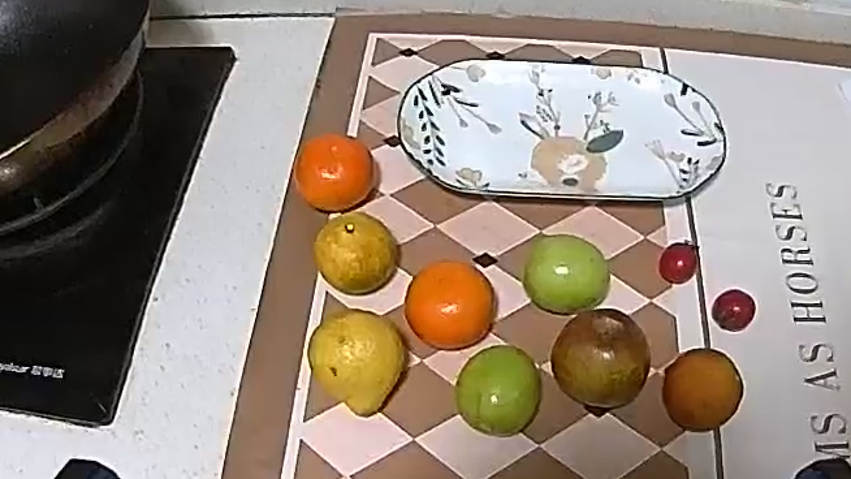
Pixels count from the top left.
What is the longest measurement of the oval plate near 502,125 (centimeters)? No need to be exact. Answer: Roughly 28 cm
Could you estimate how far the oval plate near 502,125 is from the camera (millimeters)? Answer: Roughly 674 mm
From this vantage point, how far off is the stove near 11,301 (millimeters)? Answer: Roughly 565 mm
